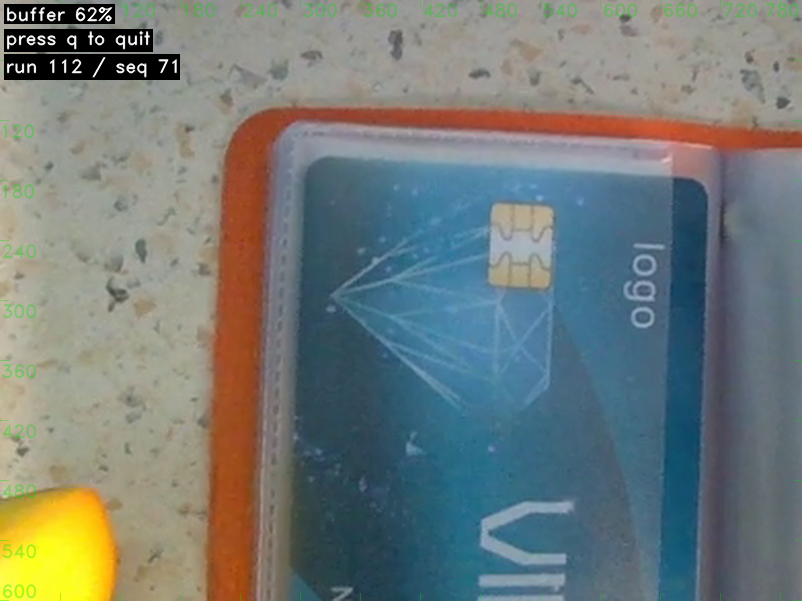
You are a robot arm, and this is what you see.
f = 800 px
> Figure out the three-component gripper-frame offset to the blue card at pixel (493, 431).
left by 0.1 cm / up by 0.3 cm / forward by 1.5 cm
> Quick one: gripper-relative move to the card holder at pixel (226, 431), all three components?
left by 3.8 cm / up by 0.0 cm / forward by 1.7 cm
